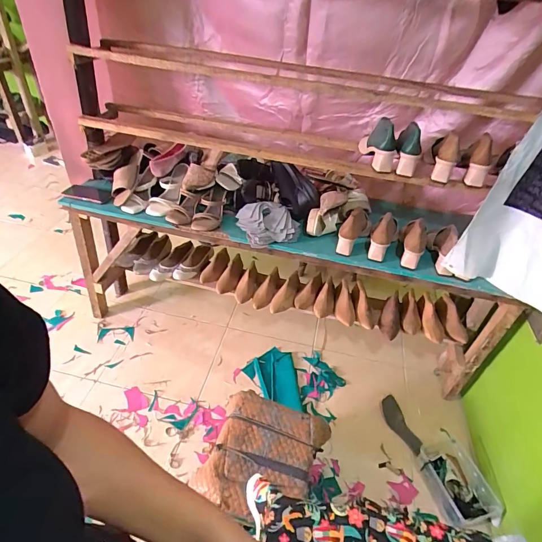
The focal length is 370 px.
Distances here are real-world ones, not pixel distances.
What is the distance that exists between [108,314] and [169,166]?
804 mm

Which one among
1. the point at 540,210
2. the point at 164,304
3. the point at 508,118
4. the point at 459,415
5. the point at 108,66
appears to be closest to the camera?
the point at 540,210

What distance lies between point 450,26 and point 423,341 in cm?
123.4

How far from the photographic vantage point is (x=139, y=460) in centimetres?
35.2

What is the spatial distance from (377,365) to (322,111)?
1.073m

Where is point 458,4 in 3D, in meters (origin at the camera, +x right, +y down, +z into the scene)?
(0.533, -0.758, 1.044)

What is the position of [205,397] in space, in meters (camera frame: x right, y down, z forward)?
(-0.258, 0.497, 1.438)

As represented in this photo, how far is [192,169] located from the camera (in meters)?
1.289

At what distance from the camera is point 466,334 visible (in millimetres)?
1494

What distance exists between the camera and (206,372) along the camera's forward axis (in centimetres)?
153.8

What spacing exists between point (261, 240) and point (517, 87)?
0.954m

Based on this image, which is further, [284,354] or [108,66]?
[284,354]

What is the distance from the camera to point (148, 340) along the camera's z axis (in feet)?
5.434

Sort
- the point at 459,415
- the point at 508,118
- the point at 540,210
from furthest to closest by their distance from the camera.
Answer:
the point at 459,415 > the point at 508,118 > the point at 540,210

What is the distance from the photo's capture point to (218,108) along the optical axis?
1374mm

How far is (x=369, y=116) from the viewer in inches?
51.64

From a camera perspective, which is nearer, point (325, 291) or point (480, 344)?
point (480, 344)

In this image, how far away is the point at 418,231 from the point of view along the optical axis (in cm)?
110.8

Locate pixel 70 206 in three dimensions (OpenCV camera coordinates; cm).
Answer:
(-72.0, -23.2, 131.4)

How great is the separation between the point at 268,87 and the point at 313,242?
0.536 m

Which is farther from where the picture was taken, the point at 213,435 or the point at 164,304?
the point at 164,304

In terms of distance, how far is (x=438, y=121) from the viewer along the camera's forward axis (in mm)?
1238

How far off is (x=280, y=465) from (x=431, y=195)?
111.2cm
